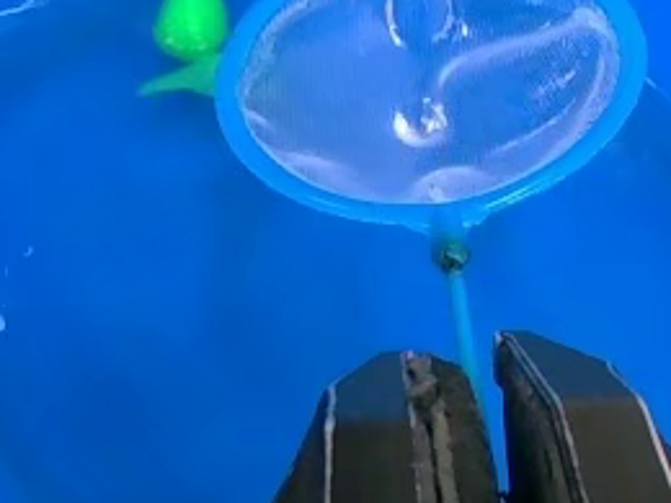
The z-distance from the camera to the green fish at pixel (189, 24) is 0.24 metres.
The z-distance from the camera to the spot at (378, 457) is 0.07 metres.
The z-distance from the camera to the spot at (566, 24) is 0.18 metres.
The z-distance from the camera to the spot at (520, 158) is 0.17 metres.
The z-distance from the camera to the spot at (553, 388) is 0.08 metres.
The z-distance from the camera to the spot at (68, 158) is 0.24 metres.
